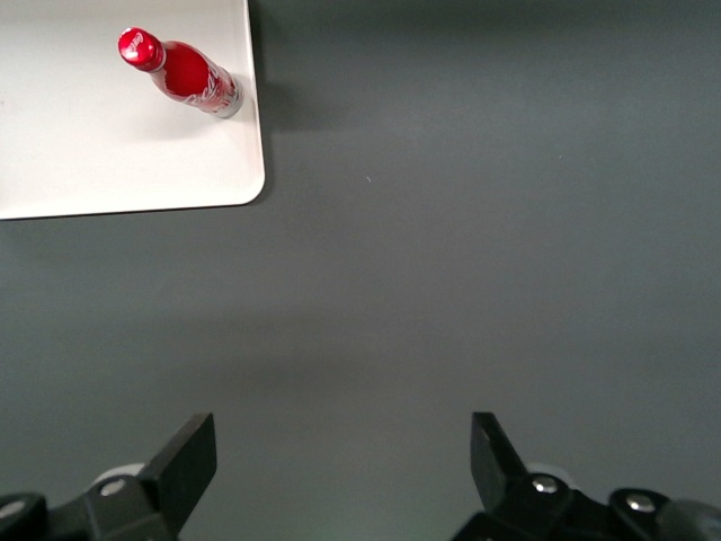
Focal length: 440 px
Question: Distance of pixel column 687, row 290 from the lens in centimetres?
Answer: 55.1 centimeters

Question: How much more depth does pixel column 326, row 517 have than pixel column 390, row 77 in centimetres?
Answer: 11.0 centimeters

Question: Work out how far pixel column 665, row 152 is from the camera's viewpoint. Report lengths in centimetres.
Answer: 51.9 centimeters

